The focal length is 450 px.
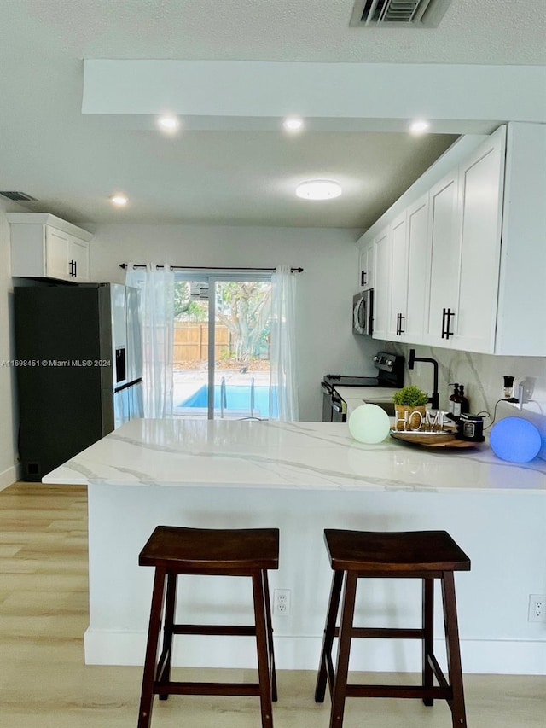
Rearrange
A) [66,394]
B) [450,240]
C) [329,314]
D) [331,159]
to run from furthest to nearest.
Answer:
[329,314]
[66,394]
[331,159]
[450,240]

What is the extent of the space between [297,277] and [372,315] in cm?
107

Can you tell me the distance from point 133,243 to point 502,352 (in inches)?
152

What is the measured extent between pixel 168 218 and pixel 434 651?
389 centimetres

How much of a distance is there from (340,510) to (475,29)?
6.01 ft

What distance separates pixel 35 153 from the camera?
273cm

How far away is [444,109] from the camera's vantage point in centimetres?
176

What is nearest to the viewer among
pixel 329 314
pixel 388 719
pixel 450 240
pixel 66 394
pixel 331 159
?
pixel 388 719

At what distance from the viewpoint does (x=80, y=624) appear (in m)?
2.21

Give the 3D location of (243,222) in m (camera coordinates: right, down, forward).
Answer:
(-0.29, -1.38, 4.43)

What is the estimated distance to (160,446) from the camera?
2.01 m

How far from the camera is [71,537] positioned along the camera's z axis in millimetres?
3082

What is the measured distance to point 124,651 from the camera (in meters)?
1.94

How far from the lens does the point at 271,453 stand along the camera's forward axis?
1941 millimetres

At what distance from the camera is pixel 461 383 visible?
2904 mm

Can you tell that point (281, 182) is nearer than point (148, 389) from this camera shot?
Yes

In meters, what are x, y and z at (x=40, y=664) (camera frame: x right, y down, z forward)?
(-0.99, 1.28, 1.94)

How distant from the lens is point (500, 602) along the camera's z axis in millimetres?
1916

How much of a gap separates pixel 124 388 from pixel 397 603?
10.2ft

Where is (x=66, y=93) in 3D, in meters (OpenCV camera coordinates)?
(-0.91, -1.19, 2.00)

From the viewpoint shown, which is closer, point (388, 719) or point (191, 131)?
point (388, 719)

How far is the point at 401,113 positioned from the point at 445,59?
230 millimetres

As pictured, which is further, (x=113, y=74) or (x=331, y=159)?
(x=331, y=159)
